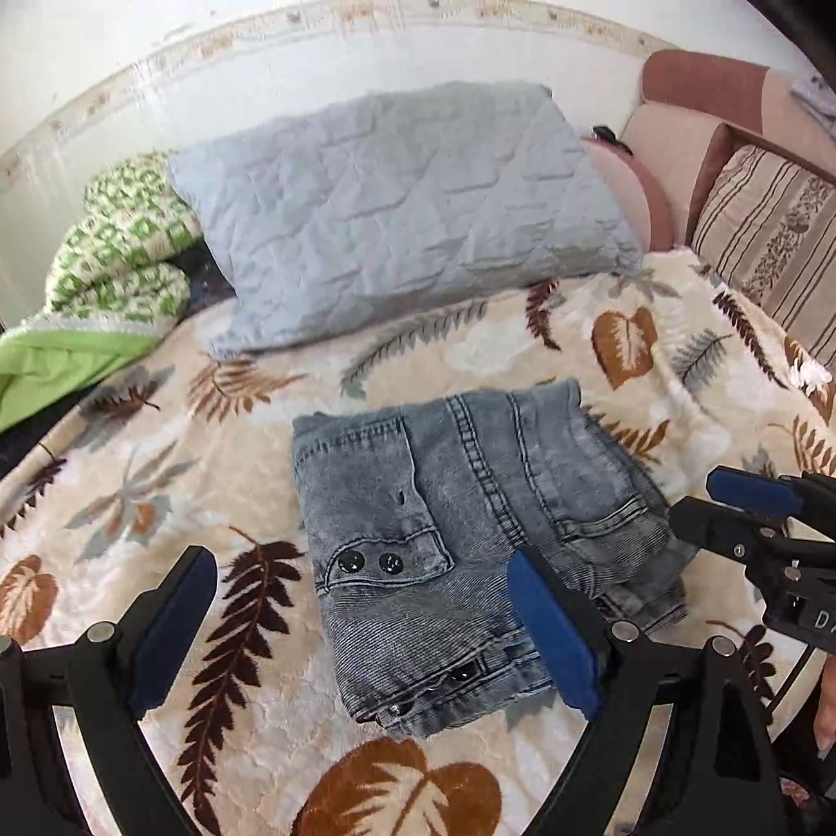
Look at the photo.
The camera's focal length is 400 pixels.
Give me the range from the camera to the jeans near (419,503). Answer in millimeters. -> around 251 millimeters
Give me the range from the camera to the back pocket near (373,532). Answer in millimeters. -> around 235 millimeters
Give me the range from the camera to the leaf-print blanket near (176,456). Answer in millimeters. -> around 377 millimeters
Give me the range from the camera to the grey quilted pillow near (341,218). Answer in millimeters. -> around 442 millimeters
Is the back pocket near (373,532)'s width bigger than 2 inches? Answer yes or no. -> yes
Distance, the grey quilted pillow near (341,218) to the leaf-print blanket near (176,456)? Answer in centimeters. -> around 34.6 centimeters
